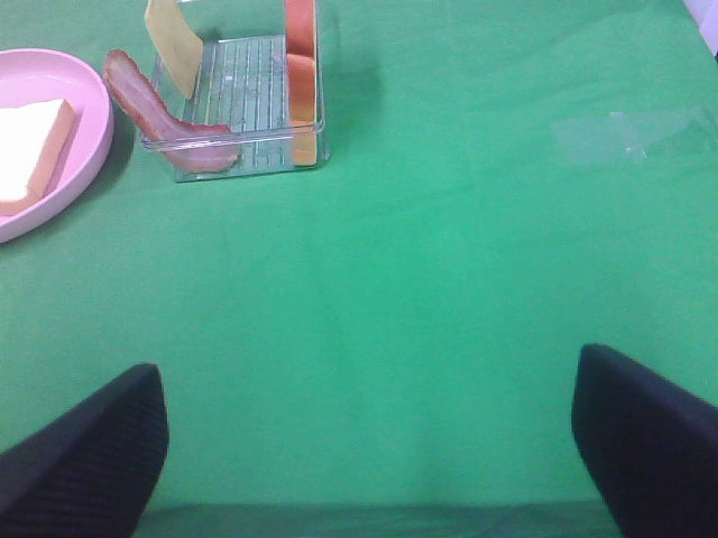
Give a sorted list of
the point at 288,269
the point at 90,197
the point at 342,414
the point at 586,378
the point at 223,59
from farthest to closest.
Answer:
the point at 223,59 > the point at 90,197 > the point at 288,269 > the point at 342,414 > the point at 586,378

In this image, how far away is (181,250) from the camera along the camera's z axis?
1.306 ft

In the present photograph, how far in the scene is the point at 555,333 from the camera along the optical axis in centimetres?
34.3

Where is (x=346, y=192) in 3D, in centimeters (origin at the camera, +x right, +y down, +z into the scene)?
(-1.0, -4.2, 41.6)

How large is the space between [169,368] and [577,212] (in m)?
0.289

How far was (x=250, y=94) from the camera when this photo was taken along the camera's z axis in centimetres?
48.3

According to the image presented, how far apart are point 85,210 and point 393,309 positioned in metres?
0.246

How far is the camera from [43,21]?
0.571 meters

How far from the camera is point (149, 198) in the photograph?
426 mm

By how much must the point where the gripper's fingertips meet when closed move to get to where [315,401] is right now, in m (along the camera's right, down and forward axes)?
(-0.026, 0.059, 0.210)

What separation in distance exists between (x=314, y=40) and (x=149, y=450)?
0.295m

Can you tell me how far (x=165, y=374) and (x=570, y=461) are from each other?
239 millimetres

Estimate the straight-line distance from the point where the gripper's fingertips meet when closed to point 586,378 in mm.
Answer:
46

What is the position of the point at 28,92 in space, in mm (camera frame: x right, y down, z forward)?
(-288, -136, 494)

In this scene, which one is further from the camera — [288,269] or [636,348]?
[288,269]

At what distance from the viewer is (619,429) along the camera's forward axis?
102 millimetres

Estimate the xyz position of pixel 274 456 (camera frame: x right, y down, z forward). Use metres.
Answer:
(-0.047, 0.117, 0.316)

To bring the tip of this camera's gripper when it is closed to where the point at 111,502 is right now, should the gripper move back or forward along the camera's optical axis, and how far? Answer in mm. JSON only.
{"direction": "back", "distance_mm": 24}

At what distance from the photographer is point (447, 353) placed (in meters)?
0.340

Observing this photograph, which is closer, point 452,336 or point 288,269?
point 452,336

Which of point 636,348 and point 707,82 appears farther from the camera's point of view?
point 707,82

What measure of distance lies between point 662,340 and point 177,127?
1.129 ft

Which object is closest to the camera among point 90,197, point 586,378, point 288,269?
point 586,378

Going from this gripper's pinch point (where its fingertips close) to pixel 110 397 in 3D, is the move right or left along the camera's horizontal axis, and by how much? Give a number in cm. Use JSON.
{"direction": "left", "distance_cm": 4.4}

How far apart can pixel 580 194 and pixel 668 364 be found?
129mm

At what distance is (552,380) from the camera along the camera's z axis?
32.7 cm

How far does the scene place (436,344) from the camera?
0.344 m
